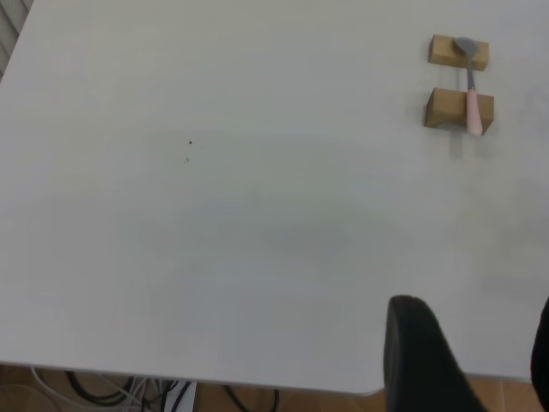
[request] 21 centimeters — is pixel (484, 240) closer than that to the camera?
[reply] Nope.
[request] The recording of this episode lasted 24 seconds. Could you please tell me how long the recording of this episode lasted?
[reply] 24 seconds
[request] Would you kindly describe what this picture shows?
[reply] A white tabletop with a pink-handled utensil resting across two wooden blocks, black gripper fingers at the lower right, and cables below the table's edge.
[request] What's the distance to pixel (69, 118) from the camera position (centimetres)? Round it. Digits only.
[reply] 56
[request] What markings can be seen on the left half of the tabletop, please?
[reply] A few small dark specks
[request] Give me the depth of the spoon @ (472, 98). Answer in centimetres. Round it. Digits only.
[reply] 52
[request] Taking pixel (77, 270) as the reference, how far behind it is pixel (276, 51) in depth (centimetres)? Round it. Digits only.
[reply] 12
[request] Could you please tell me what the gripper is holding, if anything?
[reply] Nothing
